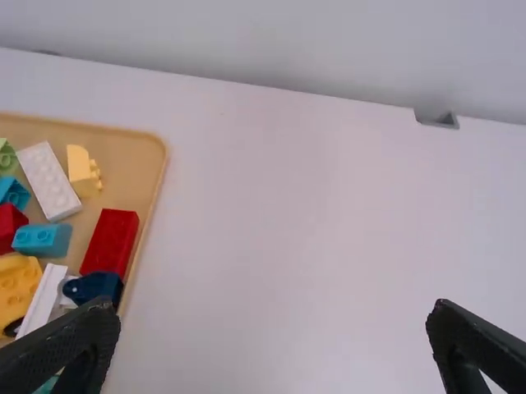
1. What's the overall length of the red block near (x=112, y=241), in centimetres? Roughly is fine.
6 centimetres
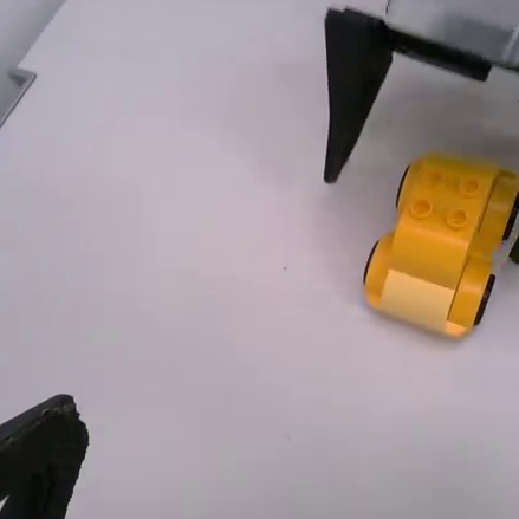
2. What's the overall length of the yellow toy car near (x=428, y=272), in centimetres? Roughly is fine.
8 centimetres
